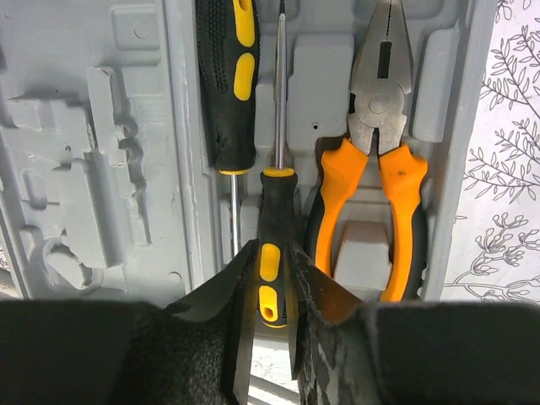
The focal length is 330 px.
Question: Estimate how far from the lens point (327, 57) is.
Answer: 14.2 centimeters

Question: Assess if point (235, 199) is at a larger distance from the camera than the black-and-yellow screwdriver at (228, 84).
Answer: yes

Question: What's the depth to point (210, 106)?
Answer: 15.2 centimeters

